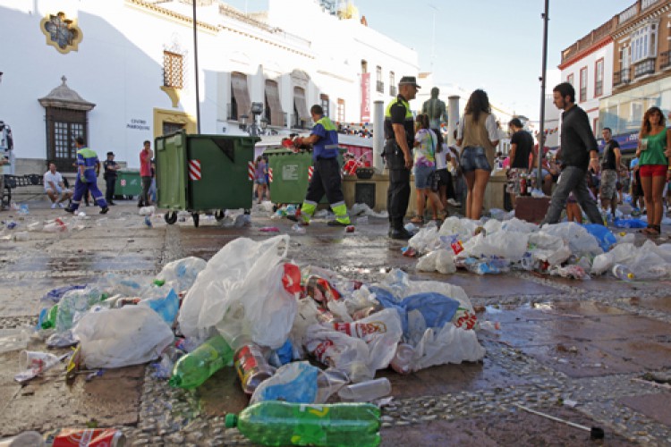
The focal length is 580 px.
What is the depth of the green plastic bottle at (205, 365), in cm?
193.3
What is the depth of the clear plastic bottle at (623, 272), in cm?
416.8
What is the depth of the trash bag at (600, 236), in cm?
505.9
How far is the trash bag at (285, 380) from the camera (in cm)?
168.0
